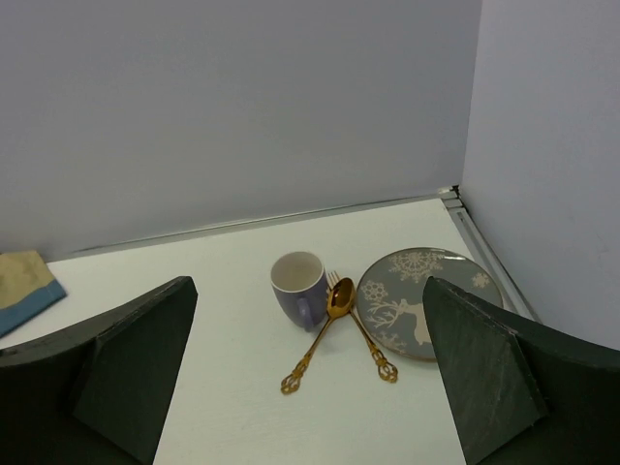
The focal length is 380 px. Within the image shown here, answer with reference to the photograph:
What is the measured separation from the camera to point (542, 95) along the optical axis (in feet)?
1.567

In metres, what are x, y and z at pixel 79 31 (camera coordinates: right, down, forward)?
(-0.341, -0.300, 0.567)

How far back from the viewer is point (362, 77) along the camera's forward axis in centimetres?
64.2

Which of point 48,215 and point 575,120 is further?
point 48,215

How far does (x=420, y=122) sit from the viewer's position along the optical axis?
703 mm

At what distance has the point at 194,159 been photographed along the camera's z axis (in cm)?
72.6

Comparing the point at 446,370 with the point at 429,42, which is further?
the point at 429,42

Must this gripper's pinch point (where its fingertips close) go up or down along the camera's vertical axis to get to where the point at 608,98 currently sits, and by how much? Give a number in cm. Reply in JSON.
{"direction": "up", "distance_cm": 15.3}

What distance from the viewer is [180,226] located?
0.834 meters

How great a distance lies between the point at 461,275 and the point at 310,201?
34.2 cm

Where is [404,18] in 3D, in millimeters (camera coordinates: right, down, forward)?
(151, -328, 584)

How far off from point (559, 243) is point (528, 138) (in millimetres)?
151

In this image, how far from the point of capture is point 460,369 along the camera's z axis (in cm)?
11.0

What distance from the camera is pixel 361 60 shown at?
2.043 ft

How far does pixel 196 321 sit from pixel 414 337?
0.352 metres

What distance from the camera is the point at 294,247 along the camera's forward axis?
73.7 centimetres

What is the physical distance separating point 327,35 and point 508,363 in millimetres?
610

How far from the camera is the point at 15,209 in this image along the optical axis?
0.776m

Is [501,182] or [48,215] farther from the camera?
[48,215]

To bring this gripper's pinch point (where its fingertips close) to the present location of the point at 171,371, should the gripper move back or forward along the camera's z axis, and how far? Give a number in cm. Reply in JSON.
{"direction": "back", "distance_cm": 2.3}

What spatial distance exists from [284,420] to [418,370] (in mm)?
190

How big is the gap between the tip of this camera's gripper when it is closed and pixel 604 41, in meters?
0.419

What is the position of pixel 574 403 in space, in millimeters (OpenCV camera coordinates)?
(44, 29, 62)

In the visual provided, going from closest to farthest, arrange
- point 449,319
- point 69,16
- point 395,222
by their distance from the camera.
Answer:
point 449,319 < point 69,16 < point 395,222

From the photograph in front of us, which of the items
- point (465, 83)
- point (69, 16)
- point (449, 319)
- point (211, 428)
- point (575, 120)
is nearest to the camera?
point (449, 319)

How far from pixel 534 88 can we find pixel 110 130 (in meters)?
0.671

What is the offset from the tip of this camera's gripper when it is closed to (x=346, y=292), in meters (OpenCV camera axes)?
(0.062, 0.075, 0.452)
